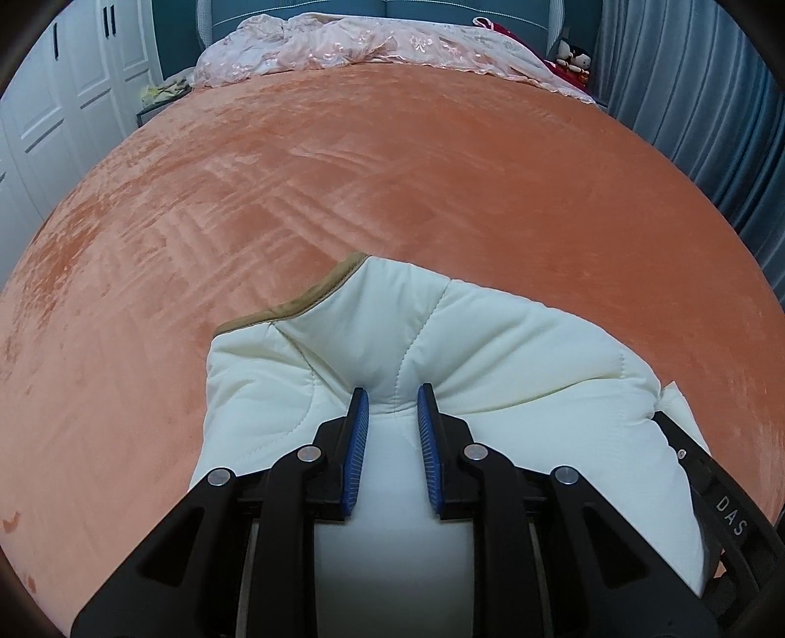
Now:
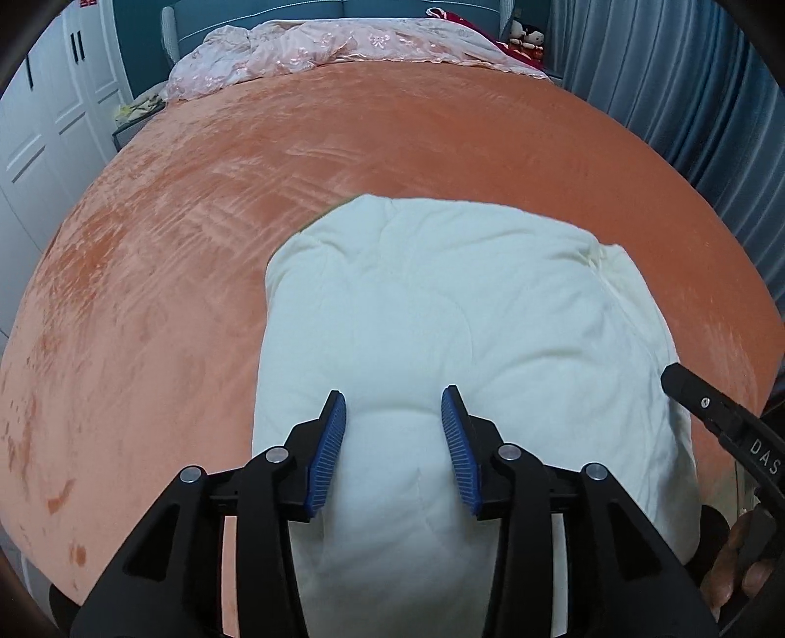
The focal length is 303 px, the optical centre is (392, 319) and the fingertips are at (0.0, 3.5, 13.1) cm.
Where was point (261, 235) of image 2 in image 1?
[226, 266]
